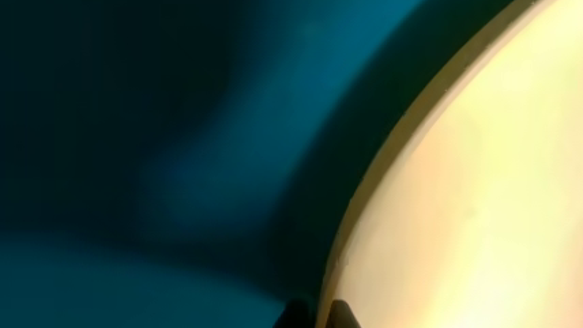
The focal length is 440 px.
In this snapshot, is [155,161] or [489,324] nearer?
[155,161]

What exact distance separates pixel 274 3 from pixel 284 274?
0.058 metres

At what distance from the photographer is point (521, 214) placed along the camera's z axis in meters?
0.096

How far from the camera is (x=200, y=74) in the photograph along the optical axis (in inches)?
3.03

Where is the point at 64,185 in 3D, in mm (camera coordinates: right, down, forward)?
(-41, 4, 83)

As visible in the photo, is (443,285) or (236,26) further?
(443,285)

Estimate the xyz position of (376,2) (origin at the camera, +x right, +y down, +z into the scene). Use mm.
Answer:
(15, -28, 75)

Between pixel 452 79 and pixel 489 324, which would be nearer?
pixel 452 79

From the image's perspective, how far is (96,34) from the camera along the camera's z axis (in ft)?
0.235

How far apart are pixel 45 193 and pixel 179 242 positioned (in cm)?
2.6

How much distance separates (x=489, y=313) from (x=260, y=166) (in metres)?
0.067

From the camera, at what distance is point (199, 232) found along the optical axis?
92mm

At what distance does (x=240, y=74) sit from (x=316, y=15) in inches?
0.65

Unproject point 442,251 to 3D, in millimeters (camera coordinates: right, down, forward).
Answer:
(33, 19, 95)

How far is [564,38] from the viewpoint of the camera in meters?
0.082

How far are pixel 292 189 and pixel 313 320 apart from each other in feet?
0.099

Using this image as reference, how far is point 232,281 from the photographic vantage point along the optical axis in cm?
9.9

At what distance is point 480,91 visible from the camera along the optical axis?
8.3 centimetres

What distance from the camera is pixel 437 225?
9.3 cm

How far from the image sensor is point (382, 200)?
87mm
